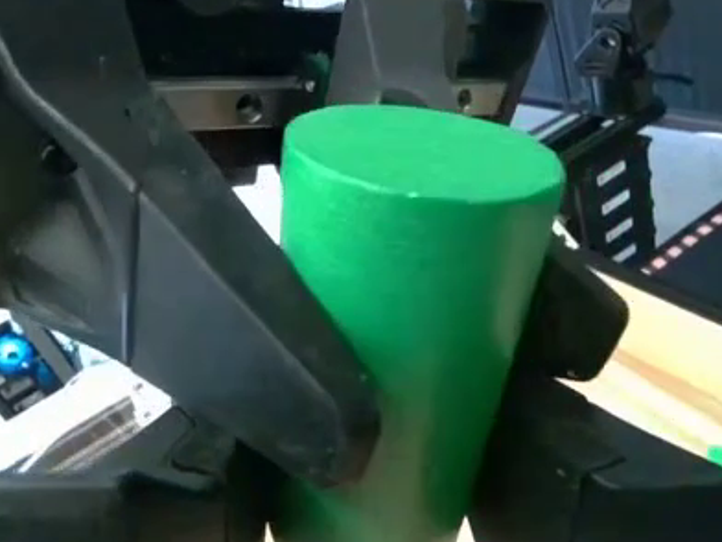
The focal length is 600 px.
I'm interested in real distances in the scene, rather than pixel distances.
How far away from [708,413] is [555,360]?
416 mm

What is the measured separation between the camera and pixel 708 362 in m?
0.470

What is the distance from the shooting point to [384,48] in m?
0.110

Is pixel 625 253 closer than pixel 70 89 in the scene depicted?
No

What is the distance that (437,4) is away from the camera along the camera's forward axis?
116 millimetres

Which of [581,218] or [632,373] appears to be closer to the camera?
[632,373]

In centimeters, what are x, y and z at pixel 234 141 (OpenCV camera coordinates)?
(-2.8, -2.9, 12.9)

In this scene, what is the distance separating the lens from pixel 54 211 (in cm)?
8.9

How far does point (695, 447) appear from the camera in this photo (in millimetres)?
419

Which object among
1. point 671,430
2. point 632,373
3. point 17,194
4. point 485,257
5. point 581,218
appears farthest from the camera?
point 581,218

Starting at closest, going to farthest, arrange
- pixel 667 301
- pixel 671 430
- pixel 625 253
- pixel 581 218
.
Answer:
pixel 671 430, pixel 667 301, pixel 581 218, pixel 625 253

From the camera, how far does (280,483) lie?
0.077 m

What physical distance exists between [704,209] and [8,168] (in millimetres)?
2149

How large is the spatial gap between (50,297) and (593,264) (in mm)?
578

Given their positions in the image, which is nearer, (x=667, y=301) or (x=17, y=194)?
(x=17, y=194)

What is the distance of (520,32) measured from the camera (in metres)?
0.156

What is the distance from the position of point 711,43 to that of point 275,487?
2.444 meters

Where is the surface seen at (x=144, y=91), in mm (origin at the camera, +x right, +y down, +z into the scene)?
(-28, -24, 75)

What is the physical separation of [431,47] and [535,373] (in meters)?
0.062

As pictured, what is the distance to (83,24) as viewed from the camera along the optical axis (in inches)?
2.94

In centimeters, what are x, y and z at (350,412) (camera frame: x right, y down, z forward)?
(-0.1, 1.4, 5.8)

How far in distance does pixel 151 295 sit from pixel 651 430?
0.447 meters

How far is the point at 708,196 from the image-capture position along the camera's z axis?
6.462 feet
